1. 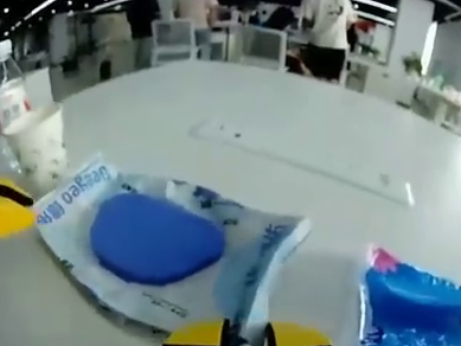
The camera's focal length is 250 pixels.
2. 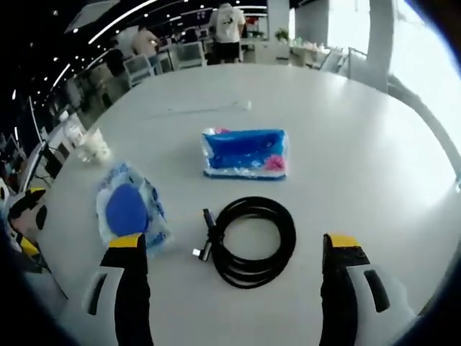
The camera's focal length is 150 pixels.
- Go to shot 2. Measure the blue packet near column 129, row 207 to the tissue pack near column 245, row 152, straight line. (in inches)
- approx. 8.2 inches
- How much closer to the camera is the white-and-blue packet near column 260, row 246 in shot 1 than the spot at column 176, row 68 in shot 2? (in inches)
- 102.9 inches
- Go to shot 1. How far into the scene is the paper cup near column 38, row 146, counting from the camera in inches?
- approx. 7.4 inches
